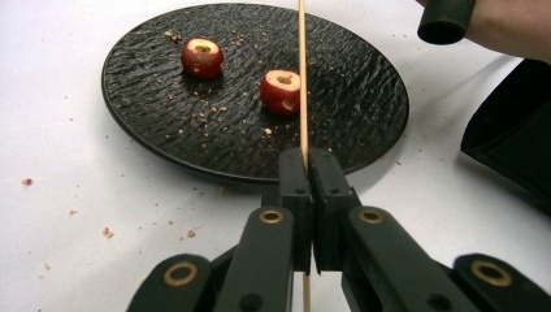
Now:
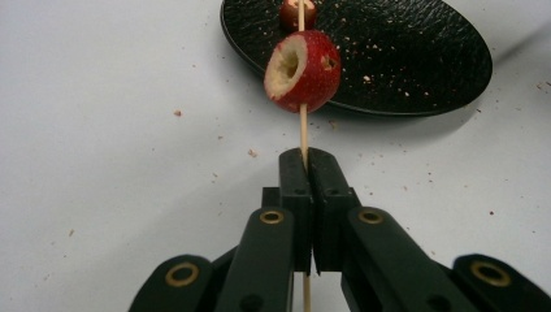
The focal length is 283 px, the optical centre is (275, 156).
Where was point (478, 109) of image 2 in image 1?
[398, 161]
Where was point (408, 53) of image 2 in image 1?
[325, 99]
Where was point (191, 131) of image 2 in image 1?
[39, 205]
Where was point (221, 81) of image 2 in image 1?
[100, 137]
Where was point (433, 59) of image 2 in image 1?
[351, 105]
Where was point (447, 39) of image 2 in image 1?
[370, 83]
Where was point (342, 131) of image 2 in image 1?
[231, 197]
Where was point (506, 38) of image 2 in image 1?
[438, 78]
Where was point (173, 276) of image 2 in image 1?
on the gripper
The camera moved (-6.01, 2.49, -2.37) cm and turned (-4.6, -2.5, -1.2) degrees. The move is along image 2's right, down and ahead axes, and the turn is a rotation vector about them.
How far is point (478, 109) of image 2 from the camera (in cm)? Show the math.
Match in image 1: (398, 161)
Lens distortion: small
Corrected for the turn = (398, 161) rotated by (4.6, 2.5, 1.2) degrees = (413, 141)
Disparity in x = 413 − 478 = -65 px
Pixels from centre = 413 − 275 = 138 px
Depth = (focal length × move right − pixels from centre × move ahead) / disparity = (283 × (-6.01) − 138 × (-2.37)) / (-65) = (-1700.83 − (-327.06)) / (-65) = -1373.77 / (-65) = 21.1 cm
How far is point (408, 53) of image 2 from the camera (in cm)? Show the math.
Match in image 1: (325, 99)
Lens distortion: small
Corrected for the turn = (325, 99) rotated by (4.6, 2.5, 1.2) degrees = (340, 76)
Disparity in x = 340 − 408 = -68 px
Pixels from centre = 340 − 275 = 65 px
Depth = (focal length × move right − pixels from centre × move ahead) / disparity = (283 × (-6.01) − 65 × (-2.37)) / (-68) = (-1700.83 − (-154.05)) / (-68) = -1546.78 / (-68) = 22.7 cm
